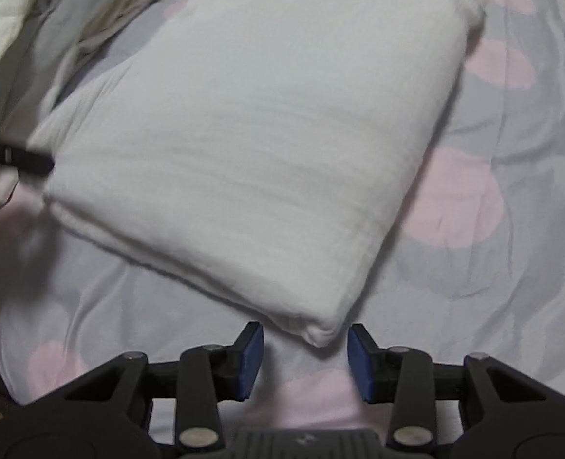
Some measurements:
Euclidean distance the surface at (x=415, y=26) to the surface at (x=489, y=71) (cm) = 8.7
Distance (the surface at (x=444, y=147), the surface at (x=209, y=311)) (cm) = 16.8
depth at the surface at (x=415, y=26) (cm) = 19.0
camera range to the surface at (x=489, y=71) (cm) = 23.0
depth at the surface at (x=170, y=58) (cm) = 22.3
the surface at (x=473, y=144) camera distance (cm) = 20.2
